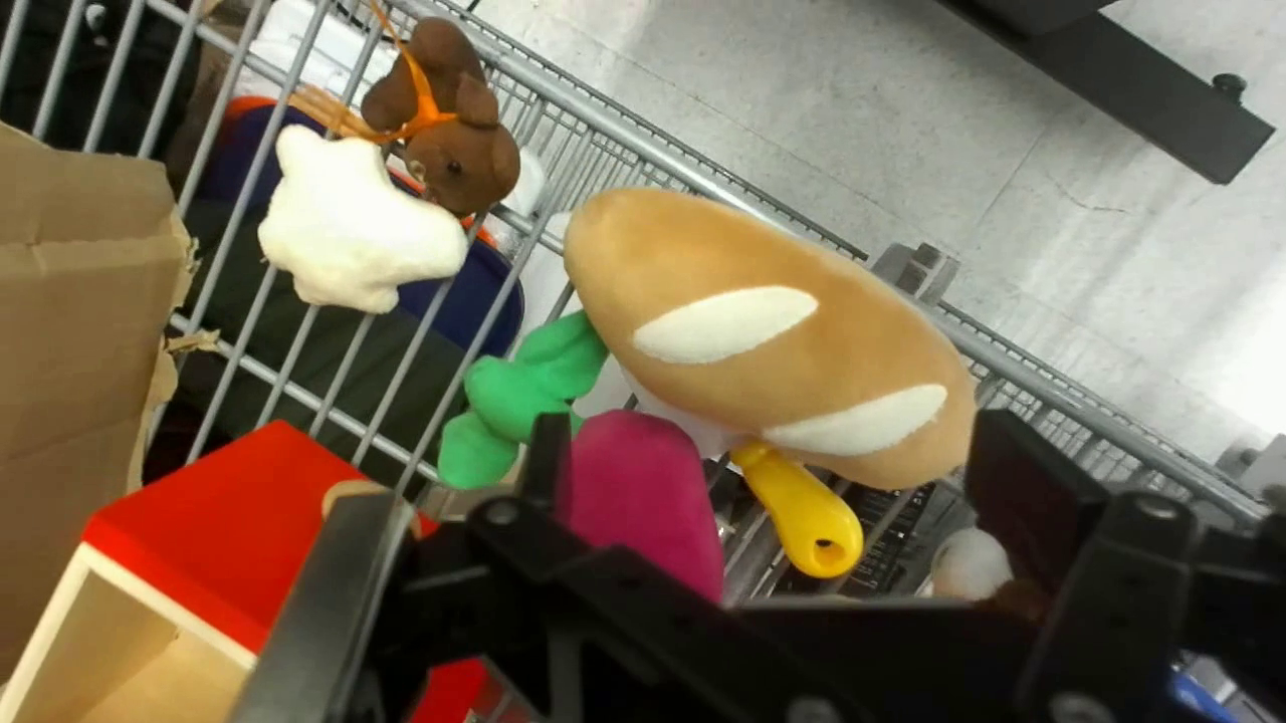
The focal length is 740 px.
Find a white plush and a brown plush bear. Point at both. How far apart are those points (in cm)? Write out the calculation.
White plush: at (364, 239), depth ≈ 23.9 cm
Brown plush bear: at (430, 106), depth ≈ 22.6 cm
Difference in the image plane ≈ 4.6 cm
Depth difference = 23.9 − 22.6 = 1.3 cm
Distance = √(difference in the image plane² + depth difference²) = √(4.6² + 1.3²) = 4.8 cm
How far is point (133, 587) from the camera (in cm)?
19.7
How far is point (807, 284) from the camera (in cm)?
20.3
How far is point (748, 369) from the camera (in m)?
0.20
